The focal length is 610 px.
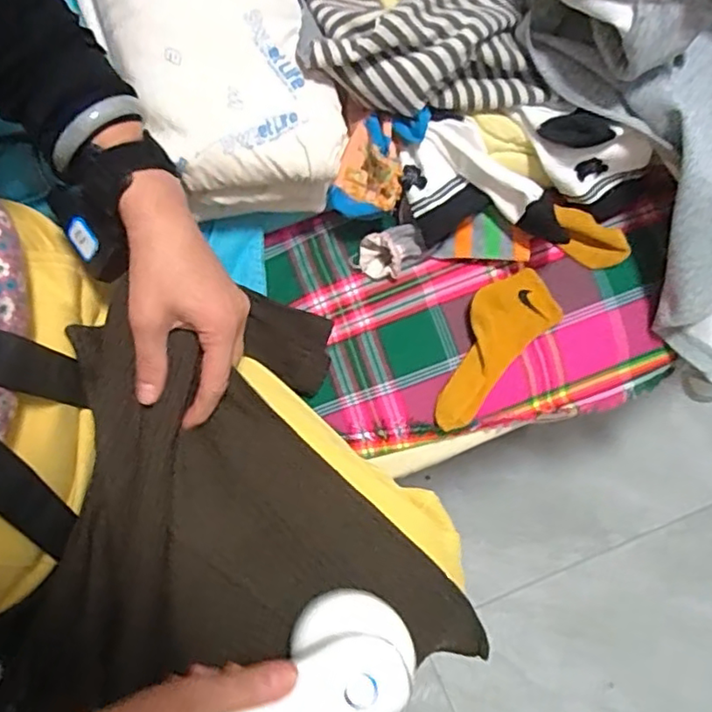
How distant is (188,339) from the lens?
0.384 meters

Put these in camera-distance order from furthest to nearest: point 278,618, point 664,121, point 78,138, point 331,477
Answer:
point 664,121 → point 331,477 → point 278,618 → point 78,138

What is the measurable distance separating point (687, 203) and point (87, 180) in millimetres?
457

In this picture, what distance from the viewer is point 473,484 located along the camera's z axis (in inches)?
41.01

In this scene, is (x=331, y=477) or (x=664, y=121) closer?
(x=331, y=477)

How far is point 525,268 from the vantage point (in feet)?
1.914

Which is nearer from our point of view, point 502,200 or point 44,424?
point 44,424

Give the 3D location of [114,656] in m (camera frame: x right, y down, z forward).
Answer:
(-0.150, 0.186, 0.351)

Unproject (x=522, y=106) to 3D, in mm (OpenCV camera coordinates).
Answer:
(134, -208, 543)

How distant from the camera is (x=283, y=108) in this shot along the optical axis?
46.8 cm

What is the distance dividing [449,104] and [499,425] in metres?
0.285

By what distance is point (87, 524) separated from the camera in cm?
37.5

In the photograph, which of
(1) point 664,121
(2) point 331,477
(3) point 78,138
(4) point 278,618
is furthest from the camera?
(1) point 664,121

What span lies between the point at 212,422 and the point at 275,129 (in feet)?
0.747

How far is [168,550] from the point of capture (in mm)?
382

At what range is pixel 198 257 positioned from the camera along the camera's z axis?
0.379 metres

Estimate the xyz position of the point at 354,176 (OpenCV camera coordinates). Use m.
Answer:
(-0.006, -0.152, 0.529)

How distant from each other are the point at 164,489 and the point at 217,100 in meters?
0.288

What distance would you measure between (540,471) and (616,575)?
0.664ft

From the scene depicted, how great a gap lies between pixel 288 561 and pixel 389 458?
176 mm

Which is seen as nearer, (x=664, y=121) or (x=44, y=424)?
(x=44, y=424)

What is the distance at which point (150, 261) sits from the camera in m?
0.359

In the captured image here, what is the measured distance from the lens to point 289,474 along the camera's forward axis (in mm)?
414
